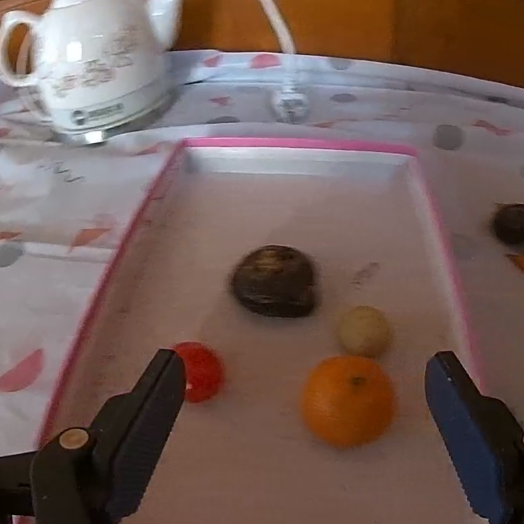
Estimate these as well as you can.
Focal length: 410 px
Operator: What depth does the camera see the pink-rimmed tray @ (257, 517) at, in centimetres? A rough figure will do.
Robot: 14 centimetres
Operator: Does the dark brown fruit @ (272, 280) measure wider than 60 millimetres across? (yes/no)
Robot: no
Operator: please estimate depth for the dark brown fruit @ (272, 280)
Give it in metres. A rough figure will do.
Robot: 0.21 metres
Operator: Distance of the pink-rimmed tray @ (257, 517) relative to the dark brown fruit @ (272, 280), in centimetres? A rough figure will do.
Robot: 11 centimetres
